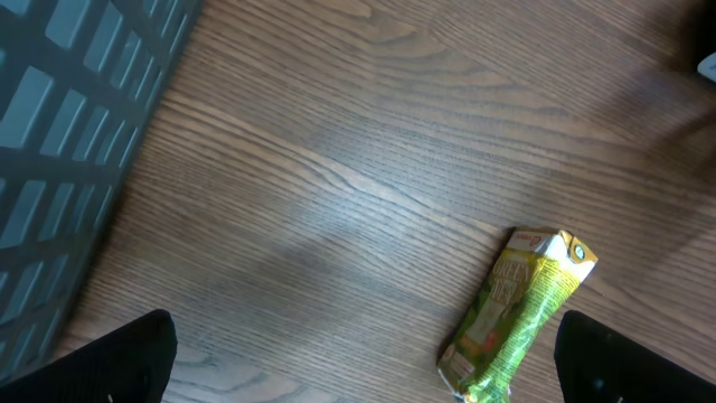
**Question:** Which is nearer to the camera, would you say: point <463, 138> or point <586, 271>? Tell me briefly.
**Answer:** Should be point <586, 271>.

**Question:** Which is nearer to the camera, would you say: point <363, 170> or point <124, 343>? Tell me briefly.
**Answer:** Should be point <124, 343>.

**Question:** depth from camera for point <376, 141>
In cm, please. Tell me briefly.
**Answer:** About 27.9 centimeters.

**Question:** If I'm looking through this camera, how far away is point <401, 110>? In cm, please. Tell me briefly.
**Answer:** Depth: 28.3 centimeters.

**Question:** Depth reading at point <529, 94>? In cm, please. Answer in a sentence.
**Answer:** It's about 30.3 centimeters away.

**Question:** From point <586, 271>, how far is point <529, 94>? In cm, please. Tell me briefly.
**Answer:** Straight line: 14.9 centimeters.

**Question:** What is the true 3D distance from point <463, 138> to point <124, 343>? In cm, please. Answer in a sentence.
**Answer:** It comes to 26.6 centimeters.

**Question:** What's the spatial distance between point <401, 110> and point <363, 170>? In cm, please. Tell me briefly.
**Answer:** Straight line: 5.7 centimeters.

